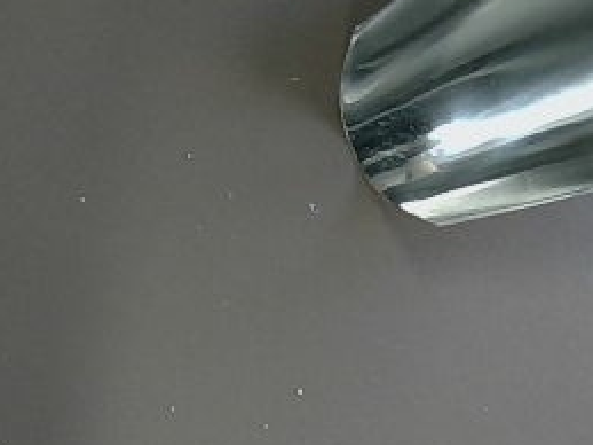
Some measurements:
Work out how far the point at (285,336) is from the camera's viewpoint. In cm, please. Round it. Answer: around 36 cm
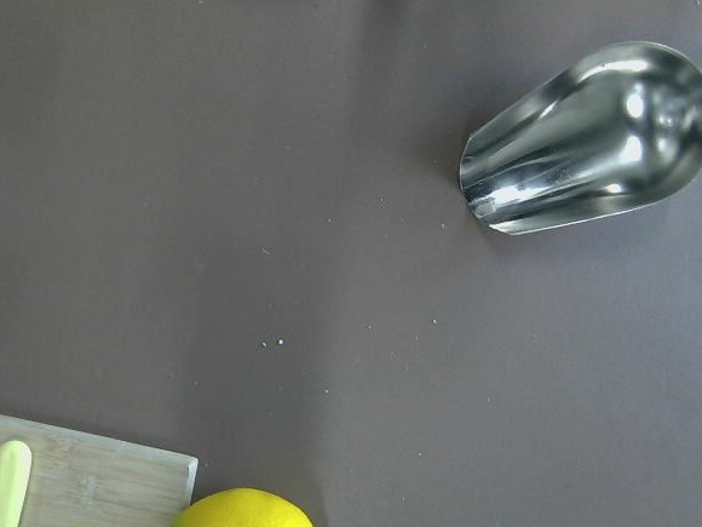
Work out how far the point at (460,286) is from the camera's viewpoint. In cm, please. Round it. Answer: around 37 cm
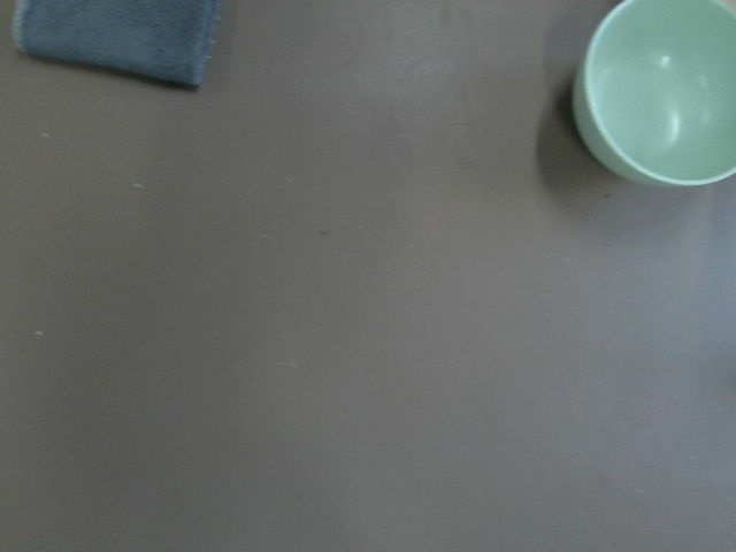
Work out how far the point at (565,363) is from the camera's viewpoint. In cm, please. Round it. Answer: around 38 cm
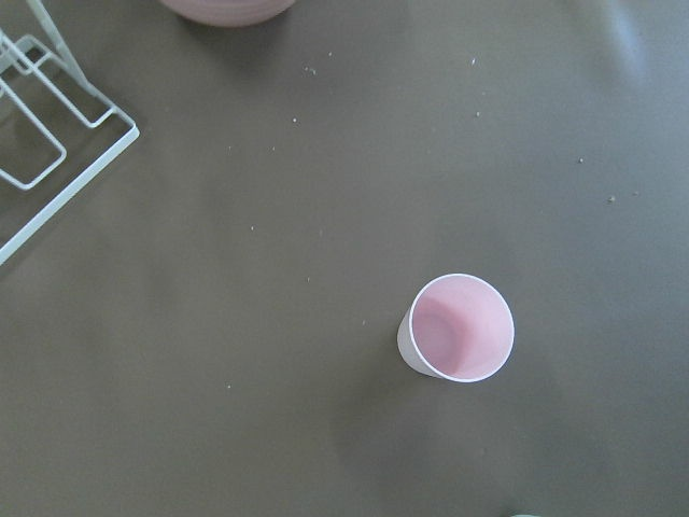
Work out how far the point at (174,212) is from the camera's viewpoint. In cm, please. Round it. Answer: around 43 cm
